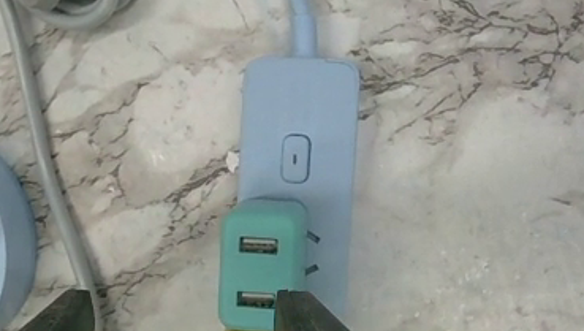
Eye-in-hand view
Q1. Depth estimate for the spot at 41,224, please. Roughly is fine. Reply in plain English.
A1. It's roughly 12 in from the lens.

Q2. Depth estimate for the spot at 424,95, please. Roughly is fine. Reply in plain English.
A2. It's roughly 11 in from the lens.

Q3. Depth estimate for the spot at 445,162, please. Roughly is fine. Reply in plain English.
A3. It's roughly 11 in from the lens.

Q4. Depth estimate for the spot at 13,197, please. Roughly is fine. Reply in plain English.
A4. It's roughly 11 in from the lens.

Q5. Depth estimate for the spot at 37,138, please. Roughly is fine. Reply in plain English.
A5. It's roughly 12 in from the lens.

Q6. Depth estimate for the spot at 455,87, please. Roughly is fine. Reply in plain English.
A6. It's roughly 11 in from the lens.

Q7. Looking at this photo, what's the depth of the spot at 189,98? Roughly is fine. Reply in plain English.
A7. 12 in.

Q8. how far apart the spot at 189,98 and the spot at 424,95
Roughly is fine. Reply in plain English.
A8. Roughly 4 in in a straight line.

